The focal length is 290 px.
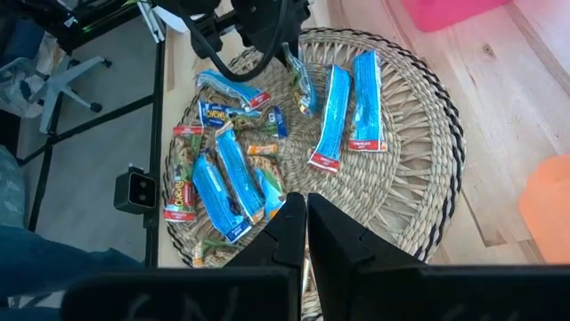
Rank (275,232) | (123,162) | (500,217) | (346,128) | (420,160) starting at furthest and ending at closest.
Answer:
(123,162)
(346,128)
(420,160)
(500,217)
(275,232)

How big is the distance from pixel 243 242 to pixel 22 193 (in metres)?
2.149

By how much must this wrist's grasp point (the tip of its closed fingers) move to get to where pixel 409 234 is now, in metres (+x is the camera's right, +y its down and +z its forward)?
(0.110, 0.054, 0.166)

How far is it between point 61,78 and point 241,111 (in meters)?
2.153

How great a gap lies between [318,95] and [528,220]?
24.6 centimetres

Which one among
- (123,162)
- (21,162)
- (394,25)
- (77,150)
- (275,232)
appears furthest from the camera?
(21,162)

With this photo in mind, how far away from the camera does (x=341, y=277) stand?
6.7 cm

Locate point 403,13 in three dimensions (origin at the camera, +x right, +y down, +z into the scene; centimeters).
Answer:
(15.7, -18.9, 37.4)

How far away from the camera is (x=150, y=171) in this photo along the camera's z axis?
430mm

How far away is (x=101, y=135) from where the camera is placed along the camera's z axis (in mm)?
1778

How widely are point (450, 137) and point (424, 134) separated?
0.025 meters

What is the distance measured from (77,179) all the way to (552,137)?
6.793 ft

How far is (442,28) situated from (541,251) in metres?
0.260

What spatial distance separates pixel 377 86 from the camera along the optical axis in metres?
0.320

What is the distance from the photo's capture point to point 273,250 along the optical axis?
64 millimetres

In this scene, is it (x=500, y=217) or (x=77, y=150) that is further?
(x=77, y=150)

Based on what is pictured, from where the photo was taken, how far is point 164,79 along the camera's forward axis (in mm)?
495

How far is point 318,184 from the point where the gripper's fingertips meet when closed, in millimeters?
220

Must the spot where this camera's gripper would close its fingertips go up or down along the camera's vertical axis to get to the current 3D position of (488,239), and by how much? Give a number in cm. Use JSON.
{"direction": "down", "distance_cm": 5.3}

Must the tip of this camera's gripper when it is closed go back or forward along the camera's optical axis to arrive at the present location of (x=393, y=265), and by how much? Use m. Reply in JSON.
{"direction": "back", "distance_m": 0.051}

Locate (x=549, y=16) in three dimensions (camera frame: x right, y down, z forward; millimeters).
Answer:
(285, -152, 308)

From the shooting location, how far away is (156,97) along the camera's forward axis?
486 millimetres

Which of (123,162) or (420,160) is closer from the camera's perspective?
(420,160)

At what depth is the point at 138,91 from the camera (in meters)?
1.808

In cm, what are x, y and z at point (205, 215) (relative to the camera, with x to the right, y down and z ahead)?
(-9.8, 7.1, 36.5)

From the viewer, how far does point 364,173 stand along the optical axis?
1.027 feet

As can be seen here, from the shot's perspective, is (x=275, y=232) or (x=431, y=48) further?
(x=431, y=48)
